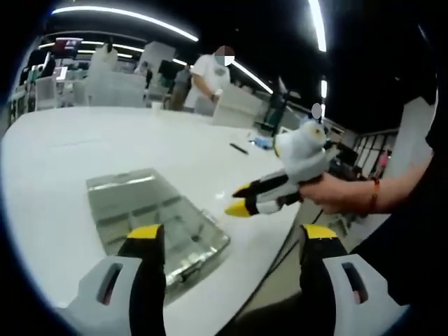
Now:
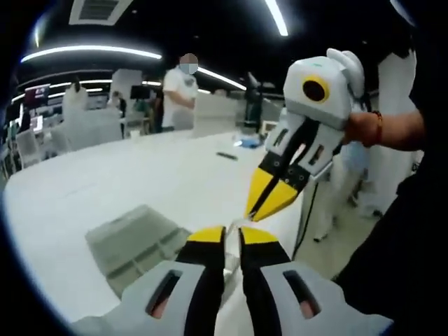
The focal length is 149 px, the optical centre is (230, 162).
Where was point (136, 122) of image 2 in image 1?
[157, 96]
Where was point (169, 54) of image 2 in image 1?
[205, 39]
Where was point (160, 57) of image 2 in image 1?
[197, 39]
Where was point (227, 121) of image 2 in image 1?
[246, 118]
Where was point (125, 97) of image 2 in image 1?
[153, 70]
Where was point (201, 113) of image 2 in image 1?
[223, 103]
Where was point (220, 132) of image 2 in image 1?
[237, 126]
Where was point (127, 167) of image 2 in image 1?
[142, 133]
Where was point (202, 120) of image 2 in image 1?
[223, 110]
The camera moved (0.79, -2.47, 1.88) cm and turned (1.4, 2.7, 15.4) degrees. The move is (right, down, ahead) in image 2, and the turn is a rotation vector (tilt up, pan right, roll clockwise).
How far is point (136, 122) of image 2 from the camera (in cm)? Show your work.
In image 1: (157, 96)
Lens distortion: too large to triangulate
Depth by eye: about 236.9 cm
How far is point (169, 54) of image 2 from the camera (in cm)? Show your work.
In image 1: (205, 39)
Lens distortion: too large to triangulate
Depth by eye: about 332.8 cm
